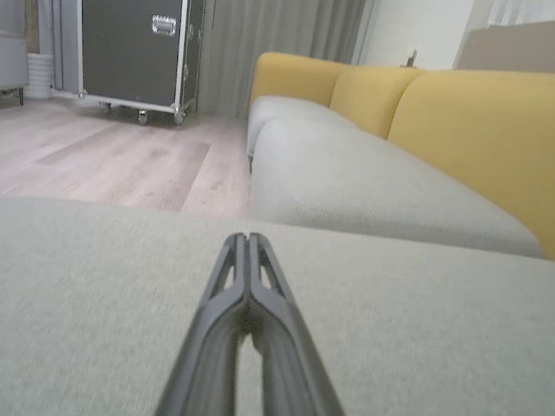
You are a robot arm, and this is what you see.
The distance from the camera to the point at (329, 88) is 275 centimetres.
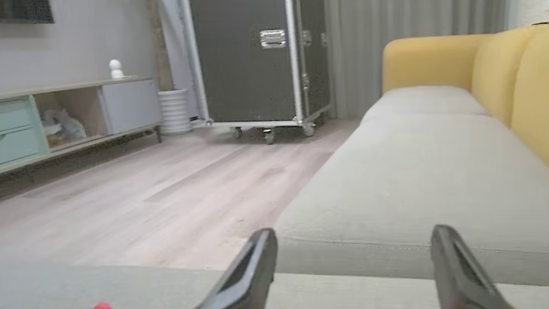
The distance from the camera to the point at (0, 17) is 241 centimetres.
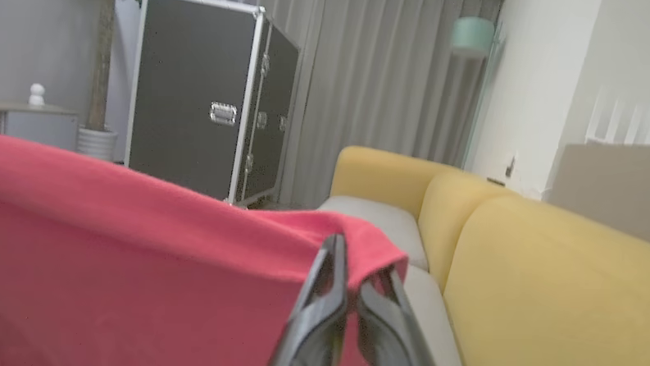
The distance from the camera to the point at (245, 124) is 242 centimetres.
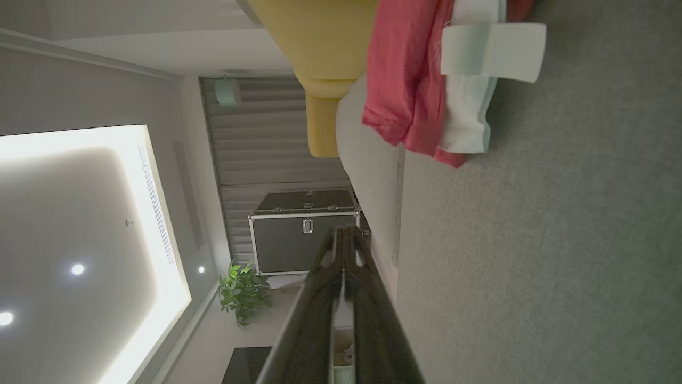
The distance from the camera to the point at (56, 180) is 189 centimetres.
